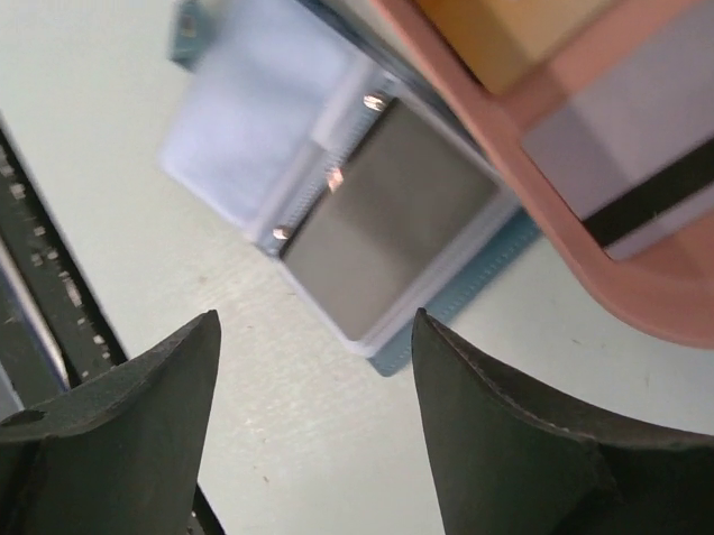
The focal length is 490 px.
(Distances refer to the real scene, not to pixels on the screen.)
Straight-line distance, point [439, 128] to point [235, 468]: 21.9 cm.
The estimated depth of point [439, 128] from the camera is 17.8 cm.
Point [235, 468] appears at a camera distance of 27.7 cm.
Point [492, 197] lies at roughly 17.5 cm from the camera.
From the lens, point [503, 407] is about 8.1 cm away.
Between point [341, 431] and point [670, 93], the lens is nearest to point [670, 93].
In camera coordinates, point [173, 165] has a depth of 21.9 cm.
